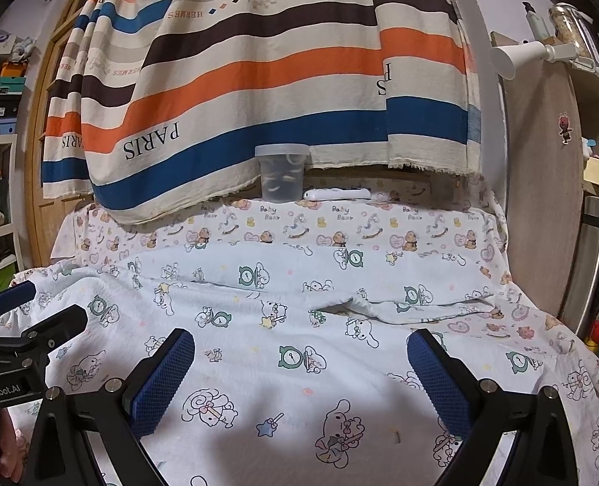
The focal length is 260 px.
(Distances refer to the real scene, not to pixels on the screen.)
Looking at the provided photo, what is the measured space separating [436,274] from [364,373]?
242 mm

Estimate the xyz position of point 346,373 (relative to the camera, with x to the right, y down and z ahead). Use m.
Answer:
(0.045, 0.122, 0.216)

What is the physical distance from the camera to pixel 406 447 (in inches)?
5.14

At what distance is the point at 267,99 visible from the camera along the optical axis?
466mm

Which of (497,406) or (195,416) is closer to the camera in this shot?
(497,406)

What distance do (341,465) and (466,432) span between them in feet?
0.398

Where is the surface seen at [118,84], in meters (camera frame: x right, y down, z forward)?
(-0.443, -0.396, 0.421)

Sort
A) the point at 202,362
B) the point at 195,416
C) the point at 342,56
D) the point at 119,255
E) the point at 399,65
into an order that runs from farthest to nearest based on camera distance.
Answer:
the point at 119,255
the point at 342,56
the point at 399,65
the point at 202,362
the point at 195,416

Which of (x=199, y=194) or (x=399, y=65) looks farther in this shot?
(x=199, y=194)

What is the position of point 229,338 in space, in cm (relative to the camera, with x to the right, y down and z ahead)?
(-8.1, 10.9, 27.5)

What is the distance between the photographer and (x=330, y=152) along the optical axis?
0.465 metres

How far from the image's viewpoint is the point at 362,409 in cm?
17.3

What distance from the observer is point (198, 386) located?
194 mm

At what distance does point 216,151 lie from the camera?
0.436 metres

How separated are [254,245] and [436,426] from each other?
0.376 metres

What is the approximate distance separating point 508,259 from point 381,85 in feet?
1.379

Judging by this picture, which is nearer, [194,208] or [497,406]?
[497,406]

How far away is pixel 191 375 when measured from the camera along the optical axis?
0.680ft

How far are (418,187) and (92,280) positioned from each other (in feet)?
2.133

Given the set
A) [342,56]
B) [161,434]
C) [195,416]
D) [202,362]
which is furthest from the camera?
[342,56]

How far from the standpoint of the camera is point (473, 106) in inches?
12.42

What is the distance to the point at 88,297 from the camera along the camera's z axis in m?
0.253

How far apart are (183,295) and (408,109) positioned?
0.436 metres
